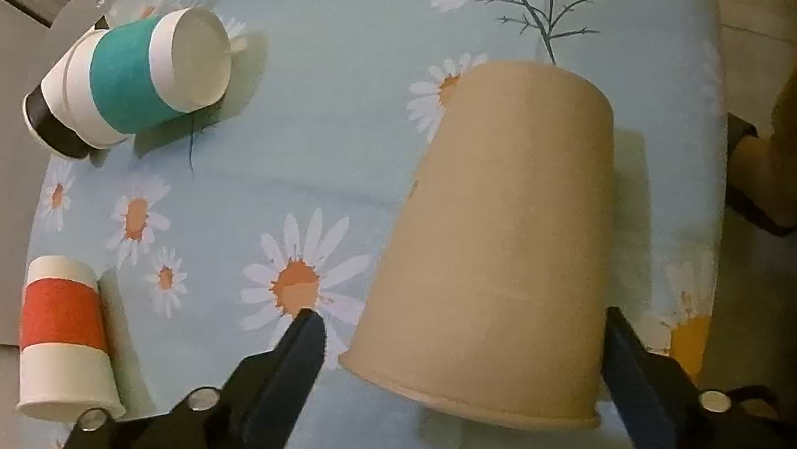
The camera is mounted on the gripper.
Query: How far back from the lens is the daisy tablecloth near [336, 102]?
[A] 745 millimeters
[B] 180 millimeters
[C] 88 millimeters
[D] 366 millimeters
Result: B
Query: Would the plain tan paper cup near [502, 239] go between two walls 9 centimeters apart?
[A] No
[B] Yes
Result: B
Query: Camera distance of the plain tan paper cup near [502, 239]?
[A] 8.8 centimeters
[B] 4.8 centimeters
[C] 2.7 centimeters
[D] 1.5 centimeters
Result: A
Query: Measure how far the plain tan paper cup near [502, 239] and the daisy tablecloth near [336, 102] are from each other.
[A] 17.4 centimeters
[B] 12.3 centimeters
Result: B
